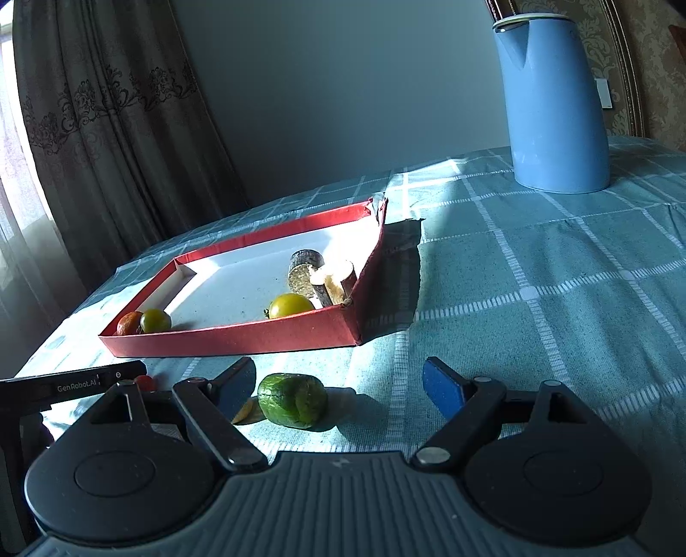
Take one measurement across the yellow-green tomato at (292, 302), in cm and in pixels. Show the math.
Actual size: about 3.1 cm
Edges: (268, 308), (308, 299)
Size in pixels = sqrt((308 - 268)^2 + (308 - 299)^2) = 41 px
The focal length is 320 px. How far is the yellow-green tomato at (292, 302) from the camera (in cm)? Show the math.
Depth = focal length * actual size / size in pixels = 320 * 3.1 / 41 = 24.2 cm
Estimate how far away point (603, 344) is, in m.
0.133
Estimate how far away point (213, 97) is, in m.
1.201
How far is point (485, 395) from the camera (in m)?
0.082
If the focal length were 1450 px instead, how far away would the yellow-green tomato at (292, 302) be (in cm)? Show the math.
Depth = focal length * actual size / size in pixels = 1450 * 3.1 / 41 = 109.6 cm
